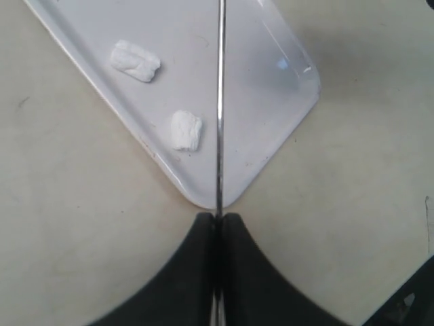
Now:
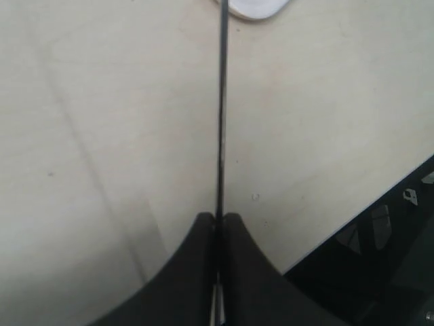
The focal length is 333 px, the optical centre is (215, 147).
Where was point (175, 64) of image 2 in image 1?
[153, 255]
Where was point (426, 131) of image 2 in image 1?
[390, 264]
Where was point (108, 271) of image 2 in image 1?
out of view
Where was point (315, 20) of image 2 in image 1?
[273, 189]
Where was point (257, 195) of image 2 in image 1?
out of view
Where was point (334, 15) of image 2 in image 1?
[290, 180]
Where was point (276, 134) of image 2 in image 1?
hidden
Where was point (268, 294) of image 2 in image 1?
on the gripper
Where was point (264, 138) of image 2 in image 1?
hidden
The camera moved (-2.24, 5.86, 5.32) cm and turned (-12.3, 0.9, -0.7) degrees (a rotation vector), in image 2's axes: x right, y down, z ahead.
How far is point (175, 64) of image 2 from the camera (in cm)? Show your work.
Same point in image 1: (153, 255)
Lens distortion: small
With the camera's turn undone = (153, 255) rotated by (12.3, -0.9, 0.7) degrees = (150, 180)
Disparity in y = 180 - 64 = 116 px
Pixels from centre = 180 - 147 = 33 px
Depth = (focal length * move down - pixels from centre * move ahead) / disparity = (333 * 5.86 - 33 * 5.32) / 116 = (1951.38 - 175.56) / 116 = 1775.82 / 116 = 15.3 cm
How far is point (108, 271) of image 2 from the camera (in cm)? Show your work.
Same point in image 1: out of view, so can't triangulate
Depth ~ 13.4 cm
